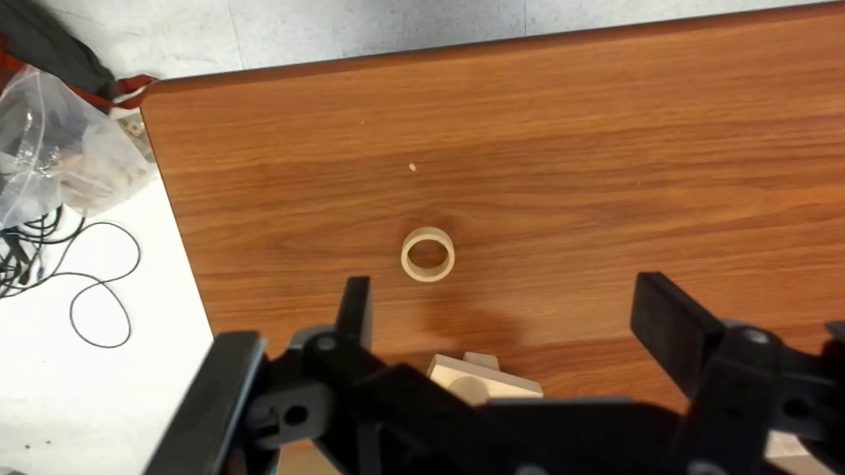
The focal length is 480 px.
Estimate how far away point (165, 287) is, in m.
1.24
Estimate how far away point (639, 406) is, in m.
0.10
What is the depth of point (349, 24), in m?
1.00
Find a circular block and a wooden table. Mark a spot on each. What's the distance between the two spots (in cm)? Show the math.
Circular block: pixel (428, 275), depth ≈ 37.8 cm
Wooden table: pixel (561, 165), depth ≈ 35.2 cm
Offset in the image plane ≈ 12.7 cm
Depth offset = 37.8 - 35.2 = 2.6 cm
Total distance = sqrt(offset in the image plane^2 + depth offset^2) = sqrt(12.7^2 + 2.6^2) = 13.0 cm
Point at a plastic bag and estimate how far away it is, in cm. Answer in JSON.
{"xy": [72, 158], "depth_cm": 84.4}
